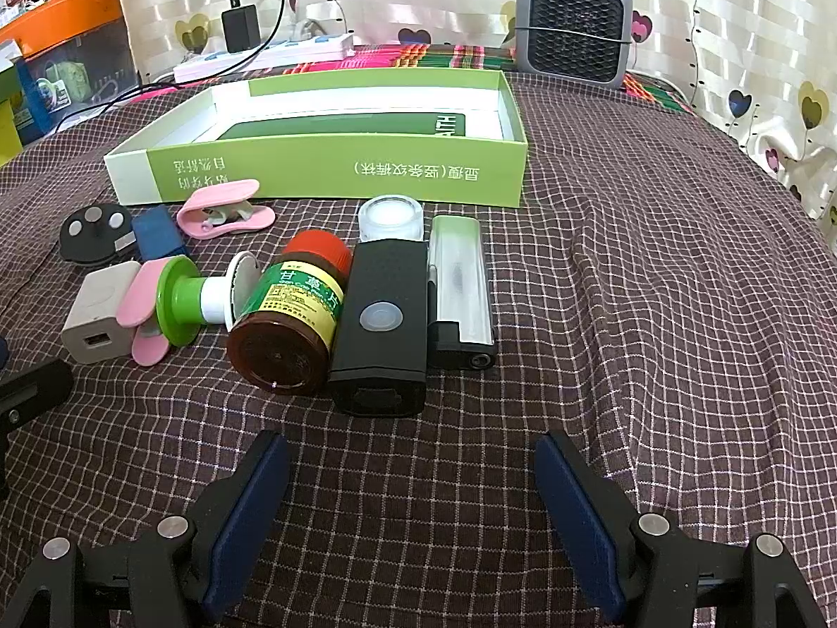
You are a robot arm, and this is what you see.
<question>Which of the grey fan heater or the white charger could the wrist camera touch with a shorter straight move?</question>
<answer>the white charger</answer>
<question>If the white charger were packed so it is in the same image column as the grey fan heater, would that mean pushing it left?</question>
<answer>no</answer>
<question>Suppose one were moved onto the camera's line of sight to the other, both keeping their distances. Which of the white charger or the grey fan heater would do the blocking?</question>
<answer>the white charger</answer>
<question>If pixel rows were numbered from the bottom of the photo upward, which of the white charger or the grey fan heater would sit on a lower-numbered row?</question>
<answer>the white charger</answer>
<question>If you subtract the horizontal image position of the white charger from that of the grey fan heater, measured from the left edge, is the result positive?</question>
<answer>yes</answer>
